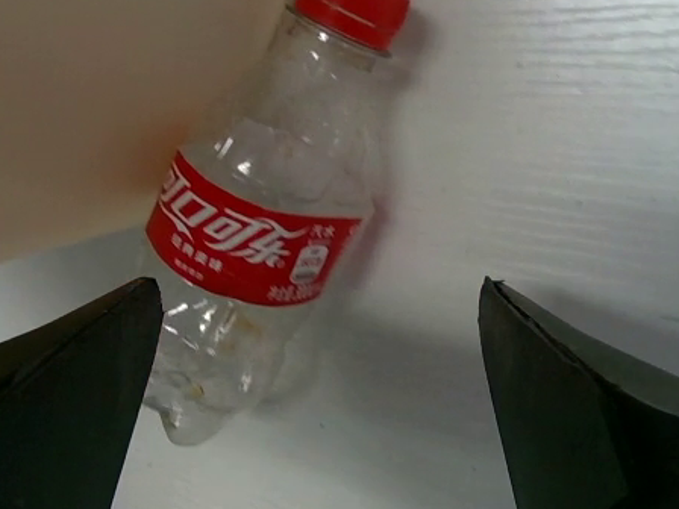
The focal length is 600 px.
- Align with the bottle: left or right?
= left
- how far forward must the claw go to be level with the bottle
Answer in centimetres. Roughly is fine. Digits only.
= 2
